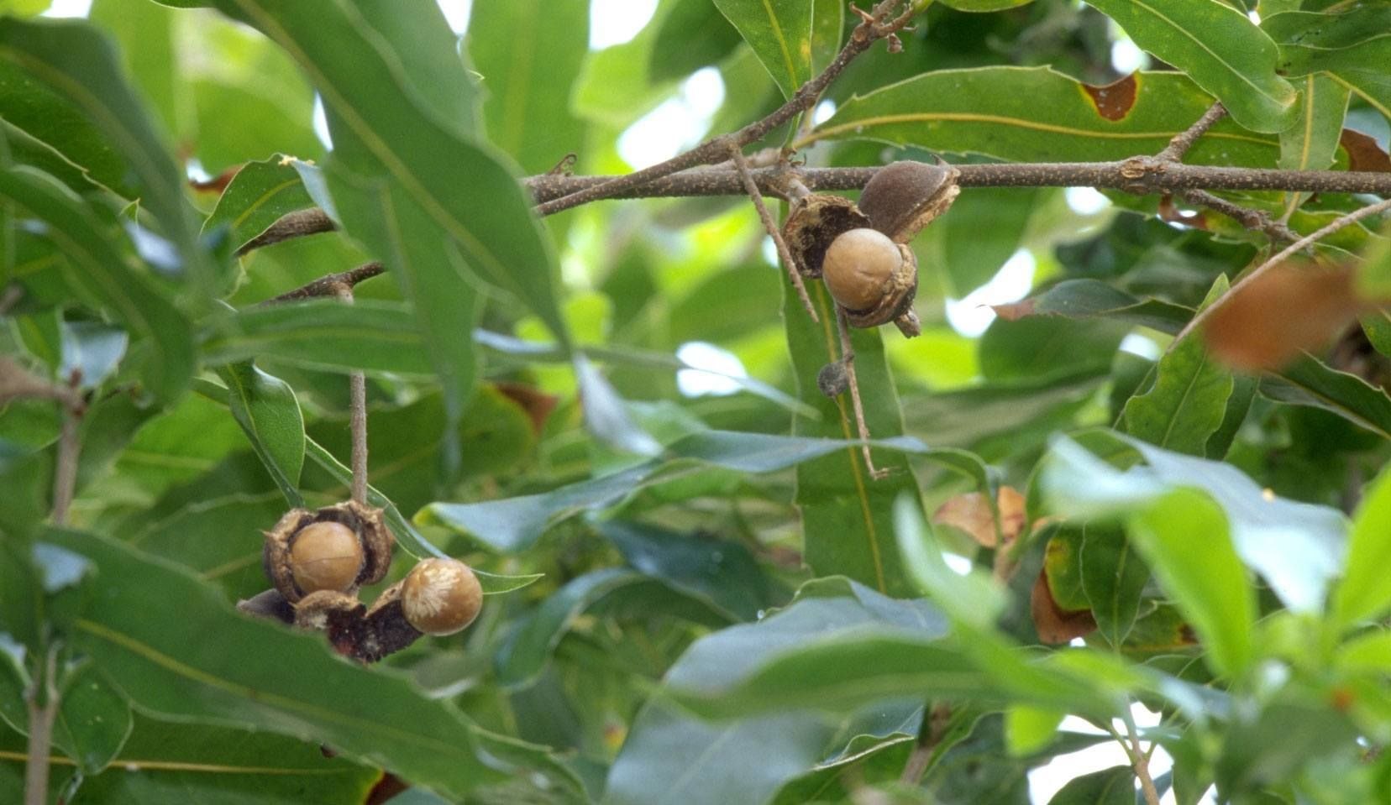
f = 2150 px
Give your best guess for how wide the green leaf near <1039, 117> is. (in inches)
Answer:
1.2 inches.
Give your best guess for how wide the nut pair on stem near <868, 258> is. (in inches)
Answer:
1.6 inches.
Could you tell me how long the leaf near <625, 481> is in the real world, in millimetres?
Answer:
158 millimetres.
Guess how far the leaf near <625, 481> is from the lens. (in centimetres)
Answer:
61.9 centimetres.
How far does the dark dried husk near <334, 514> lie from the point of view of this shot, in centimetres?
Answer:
59.3 centimetres.
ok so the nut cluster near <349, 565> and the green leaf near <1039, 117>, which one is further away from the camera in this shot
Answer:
The green leaf.
